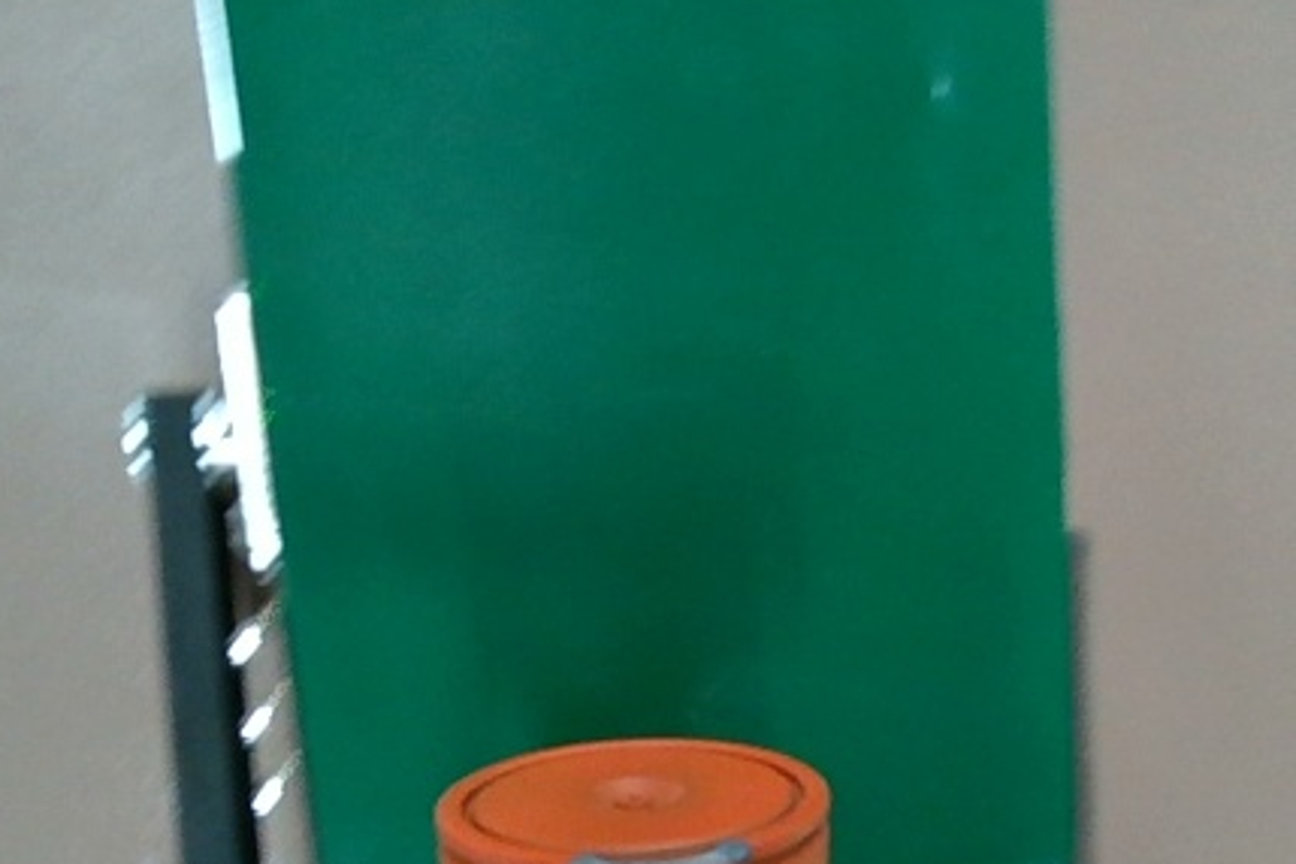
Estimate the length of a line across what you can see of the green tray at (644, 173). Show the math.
Actual size ≈ 14.6 cm
Edge pixels: (270, 442), (1057, 359)
Size in the image = √((1057 − 270)² + (442 − 359)²) = 791 px
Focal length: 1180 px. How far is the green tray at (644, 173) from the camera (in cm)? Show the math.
Depth = focal length × actual size / size in the image = 1180 × 14.6 / 791 = 21.8 cm
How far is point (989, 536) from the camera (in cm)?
22.9
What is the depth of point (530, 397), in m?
0.21
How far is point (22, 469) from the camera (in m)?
0.25
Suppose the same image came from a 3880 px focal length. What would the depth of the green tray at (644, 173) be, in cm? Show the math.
Depth = focal length × actual size / size in the image = 3880 × 14.6 / 791 = 71.6 cm
